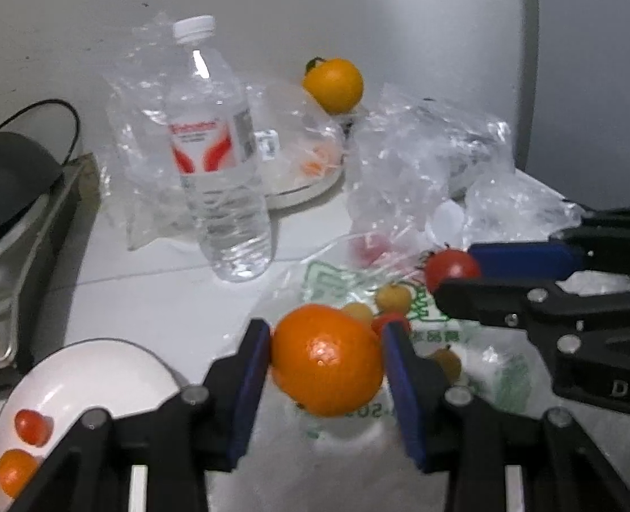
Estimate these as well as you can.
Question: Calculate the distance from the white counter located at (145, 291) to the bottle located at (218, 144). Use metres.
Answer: 0.172

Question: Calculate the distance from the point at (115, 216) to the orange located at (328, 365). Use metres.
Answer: 0.332

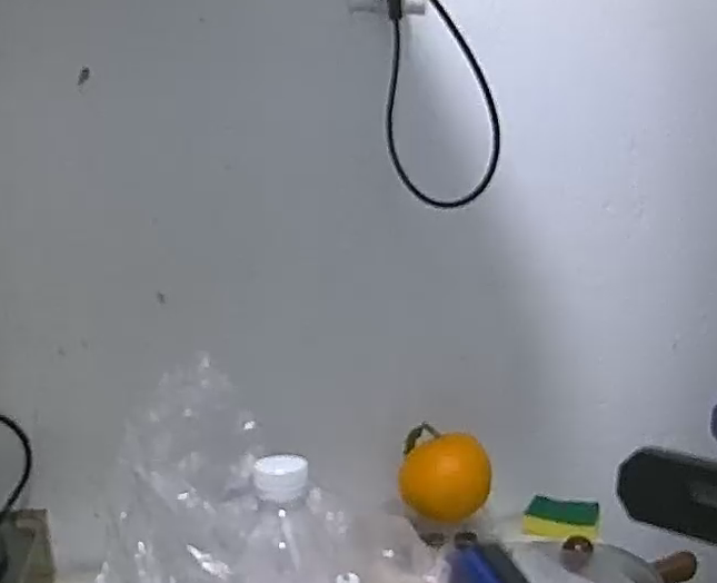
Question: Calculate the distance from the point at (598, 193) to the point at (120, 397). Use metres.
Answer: 0.610

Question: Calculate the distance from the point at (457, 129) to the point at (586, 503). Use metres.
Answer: 0.458

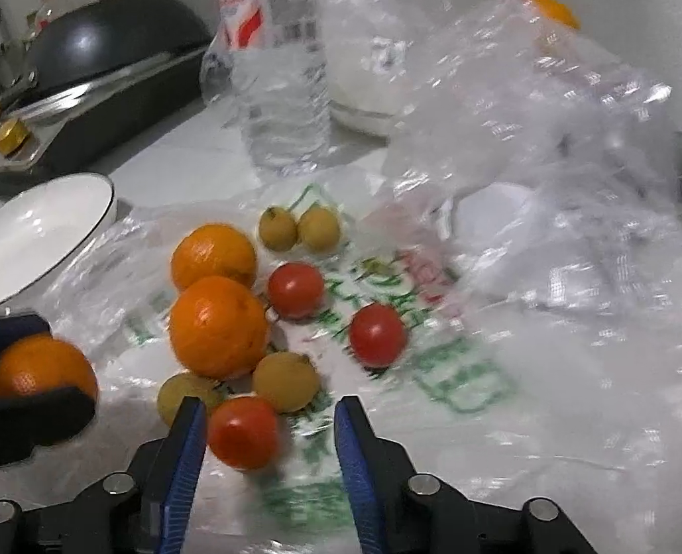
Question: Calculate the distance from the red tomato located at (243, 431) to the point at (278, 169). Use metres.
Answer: 0.217

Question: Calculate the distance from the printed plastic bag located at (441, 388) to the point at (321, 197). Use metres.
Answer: 0.131

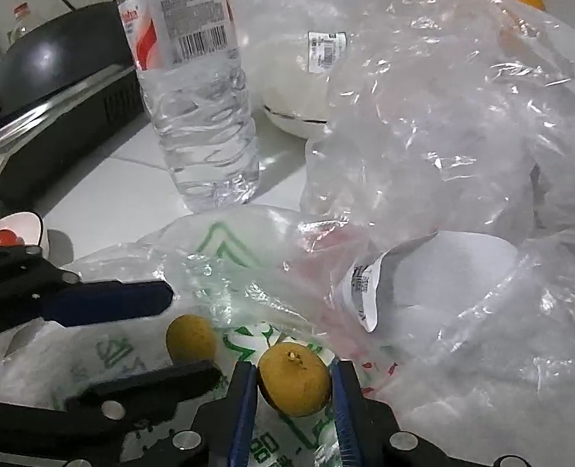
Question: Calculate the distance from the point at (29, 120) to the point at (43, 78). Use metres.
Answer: 0.068

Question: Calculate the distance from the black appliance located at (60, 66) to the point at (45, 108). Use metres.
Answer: 0.071

